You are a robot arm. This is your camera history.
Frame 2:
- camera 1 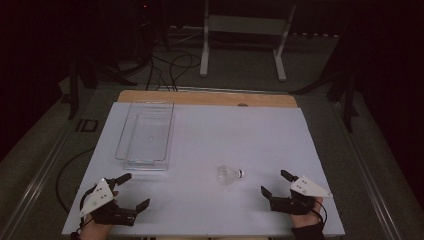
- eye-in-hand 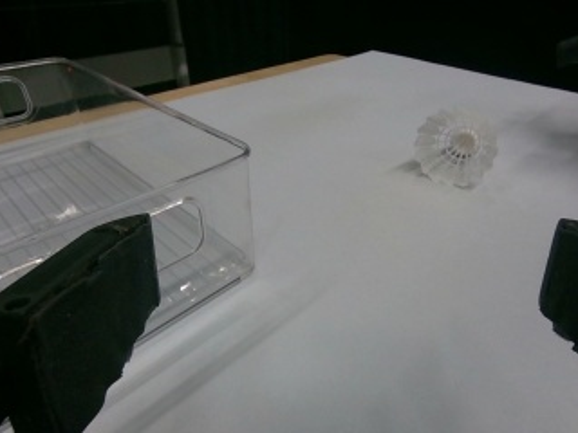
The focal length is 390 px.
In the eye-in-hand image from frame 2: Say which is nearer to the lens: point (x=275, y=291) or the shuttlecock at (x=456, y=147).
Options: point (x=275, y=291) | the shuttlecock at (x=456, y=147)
point (x=275, y=291)
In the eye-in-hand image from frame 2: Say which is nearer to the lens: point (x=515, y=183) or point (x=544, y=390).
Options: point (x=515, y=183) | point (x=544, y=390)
point (x=544, y=390)
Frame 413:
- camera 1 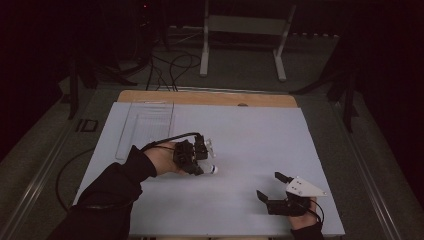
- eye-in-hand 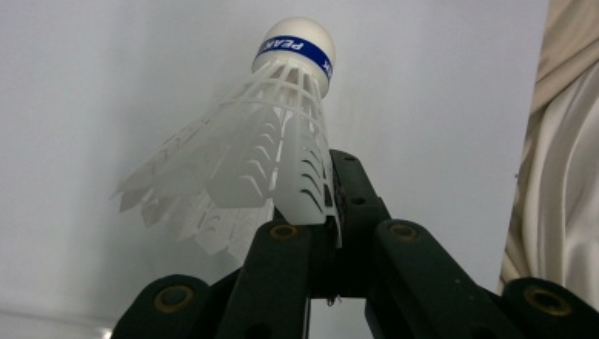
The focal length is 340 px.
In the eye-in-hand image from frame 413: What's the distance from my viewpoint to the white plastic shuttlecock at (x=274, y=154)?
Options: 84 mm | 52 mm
84 mm
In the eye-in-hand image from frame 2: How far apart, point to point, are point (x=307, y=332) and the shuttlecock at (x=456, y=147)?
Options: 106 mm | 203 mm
203 mm
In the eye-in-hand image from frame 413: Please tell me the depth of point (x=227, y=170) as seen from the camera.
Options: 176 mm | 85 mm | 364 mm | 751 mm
85 mm
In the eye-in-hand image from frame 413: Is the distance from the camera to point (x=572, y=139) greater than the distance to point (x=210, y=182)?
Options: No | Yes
Yes
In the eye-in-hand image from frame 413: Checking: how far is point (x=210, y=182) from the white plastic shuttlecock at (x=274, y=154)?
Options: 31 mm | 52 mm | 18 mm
18 mm
